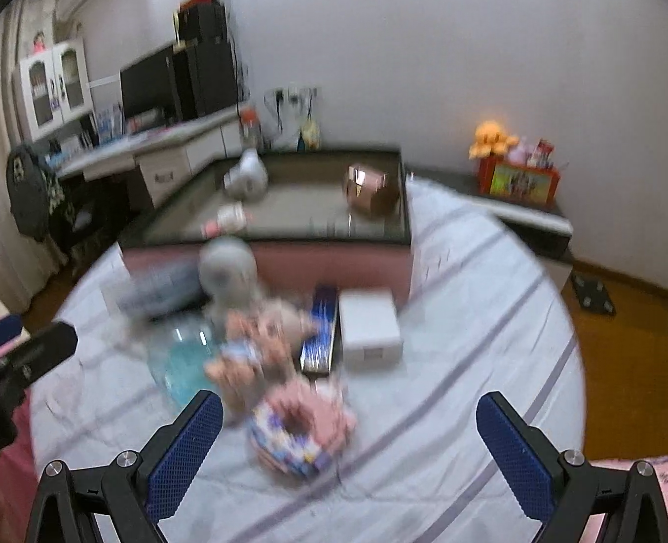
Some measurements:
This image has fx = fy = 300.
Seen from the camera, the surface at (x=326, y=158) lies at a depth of 40.6 centimeters.
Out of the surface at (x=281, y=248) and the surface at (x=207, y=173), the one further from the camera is the surface at (x=207, y=173).
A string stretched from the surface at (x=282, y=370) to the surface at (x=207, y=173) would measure 34.4 centimeters.
